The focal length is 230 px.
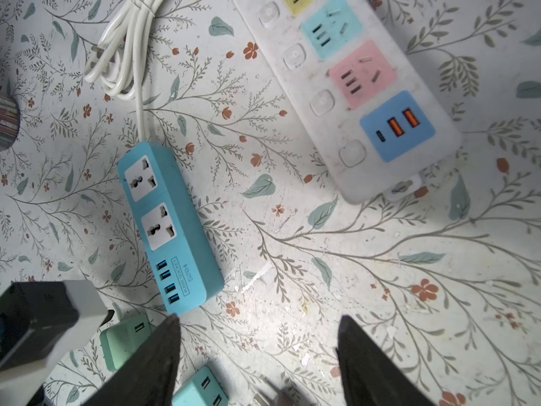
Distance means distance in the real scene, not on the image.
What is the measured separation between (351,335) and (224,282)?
0.165 m

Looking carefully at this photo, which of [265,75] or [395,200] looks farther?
[265,75]

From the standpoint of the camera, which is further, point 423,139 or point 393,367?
point 423,139

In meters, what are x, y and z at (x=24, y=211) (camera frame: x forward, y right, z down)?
(0.327, -0.375, 0.013)

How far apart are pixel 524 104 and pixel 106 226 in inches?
15.86

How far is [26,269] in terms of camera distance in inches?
12.78

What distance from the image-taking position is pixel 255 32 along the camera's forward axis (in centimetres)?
18.5

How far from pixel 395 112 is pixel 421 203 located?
0.223 feet

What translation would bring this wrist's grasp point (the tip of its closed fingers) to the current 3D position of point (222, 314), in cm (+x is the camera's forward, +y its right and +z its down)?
(13.2, -4.3, 5.6)

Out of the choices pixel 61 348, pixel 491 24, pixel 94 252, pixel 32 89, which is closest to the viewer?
pixel 61 348

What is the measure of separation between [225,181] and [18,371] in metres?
0.175

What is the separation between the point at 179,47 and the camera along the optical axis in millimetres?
244

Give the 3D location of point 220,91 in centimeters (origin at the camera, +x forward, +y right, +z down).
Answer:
(22.8, -5.1, -10.6)

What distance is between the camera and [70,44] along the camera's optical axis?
0.976 feet

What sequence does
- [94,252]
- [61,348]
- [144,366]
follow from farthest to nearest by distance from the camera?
[94,252] → [61,348] → [144,366]

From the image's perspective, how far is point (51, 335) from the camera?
0.391ft

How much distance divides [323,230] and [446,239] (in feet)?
0.285

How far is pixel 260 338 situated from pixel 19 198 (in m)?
0.415

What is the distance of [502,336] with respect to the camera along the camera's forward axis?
0.164 meters

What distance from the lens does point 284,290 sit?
0.683 feet

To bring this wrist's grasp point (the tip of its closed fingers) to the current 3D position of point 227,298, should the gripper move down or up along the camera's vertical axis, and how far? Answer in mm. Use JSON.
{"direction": "down", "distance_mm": 40}

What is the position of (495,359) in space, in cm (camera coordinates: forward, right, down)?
(16.5, 15.2, 9.9)

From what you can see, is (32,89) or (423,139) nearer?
(423,139)

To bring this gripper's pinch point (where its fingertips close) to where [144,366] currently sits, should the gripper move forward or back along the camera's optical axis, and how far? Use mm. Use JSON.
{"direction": "back", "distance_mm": 29}

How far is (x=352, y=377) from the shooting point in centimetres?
8.4

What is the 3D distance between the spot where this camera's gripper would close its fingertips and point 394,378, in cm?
5.0

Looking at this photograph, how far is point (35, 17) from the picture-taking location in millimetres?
322
